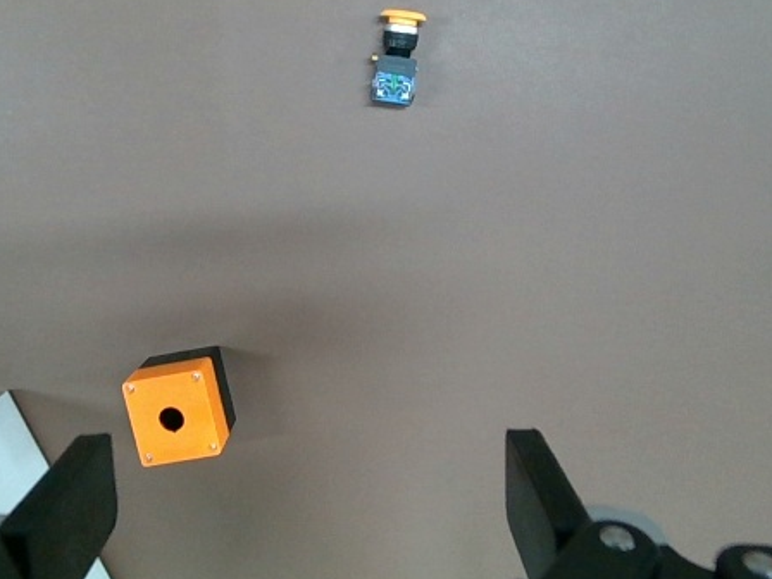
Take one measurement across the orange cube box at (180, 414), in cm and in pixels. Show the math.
Real size ≈ 9.5 cm
Edges: (167, 353), (191, 460)
Size in the image = √((191 − 167)² + (460 − 353)²) = 110 px
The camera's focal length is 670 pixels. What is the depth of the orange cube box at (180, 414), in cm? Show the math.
Distance = focal length × real size ÷ size in the image = 670 × 9.5 ÷ 110 = 57.9 cm
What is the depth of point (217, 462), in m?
0.637
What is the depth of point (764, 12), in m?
0.559
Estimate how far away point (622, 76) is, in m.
0.572
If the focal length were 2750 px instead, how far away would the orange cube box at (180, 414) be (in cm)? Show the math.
Distance = focal length × real size ÷ size in the image = 2750 × 9.5 ÷ 110 = 237.5 cm
